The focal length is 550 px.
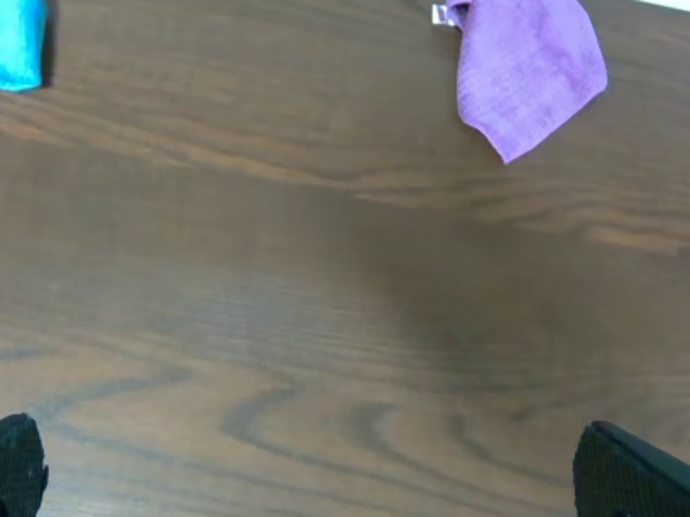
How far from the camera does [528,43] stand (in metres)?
0.599

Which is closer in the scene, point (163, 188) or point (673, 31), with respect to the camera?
point (163, 188)

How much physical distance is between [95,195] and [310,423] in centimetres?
26.0

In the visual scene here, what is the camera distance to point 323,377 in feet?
1.410

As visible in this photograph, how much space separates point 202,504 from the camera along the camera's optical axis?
0.376m

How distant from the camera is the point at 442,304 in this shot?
0.476 metres

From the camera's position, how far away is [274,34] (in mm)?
561

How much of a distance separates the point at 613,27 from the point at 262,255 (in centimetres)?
51.0

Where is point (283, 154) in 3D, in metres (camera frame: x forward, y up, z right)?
(0.504, 0.096, -0.058)

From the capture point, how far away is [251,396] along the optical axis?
0.412 meters

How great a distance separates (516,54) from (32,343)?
1.765 feet

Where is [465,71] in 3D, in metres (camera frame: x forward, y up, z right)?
(0.568, 0.190, 0.121)

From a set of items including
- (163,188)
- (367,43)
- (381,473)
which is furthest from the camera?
(367,43)

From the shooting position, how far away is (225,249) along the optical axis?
456mm

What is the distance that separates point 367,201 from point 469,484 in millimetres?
248

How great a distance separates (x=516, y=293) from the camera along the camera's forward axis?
0.495 meters

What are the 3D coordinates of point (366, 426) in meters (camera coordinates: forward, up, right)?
(0.422, -0.129, 0.015)

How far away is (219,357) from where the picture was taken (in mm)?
419

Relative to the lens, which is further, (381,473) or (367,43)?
(367,43)

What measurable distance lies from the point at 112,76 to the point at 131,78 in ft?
0.056

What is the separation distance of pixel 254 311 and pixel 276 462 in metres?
0.116

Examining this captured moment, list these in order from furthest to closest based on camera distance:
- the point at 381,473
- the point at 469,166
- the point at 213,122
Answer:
1. the point at 469,166
2. the point at 213,122
3. the point at 381,473

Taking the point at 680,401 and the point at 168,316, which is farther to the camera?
the point at 680,401
